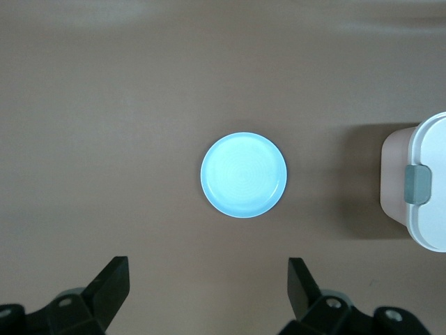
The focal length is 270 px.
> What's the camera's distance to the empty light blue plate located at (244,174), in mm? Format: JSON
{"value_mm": 595}
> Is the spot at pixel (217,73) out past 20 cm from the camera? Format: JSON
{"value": true}
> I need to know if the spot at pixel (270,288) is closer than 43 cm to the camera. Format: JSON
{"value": false}
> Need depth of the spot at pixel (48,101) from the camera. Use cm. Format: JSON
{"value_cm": 59.5}
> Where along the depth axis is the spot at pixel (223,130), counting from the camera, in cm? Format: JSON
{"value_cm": 59.4}
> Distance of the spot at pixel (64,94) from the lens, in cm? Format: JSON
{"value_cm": 59.3}
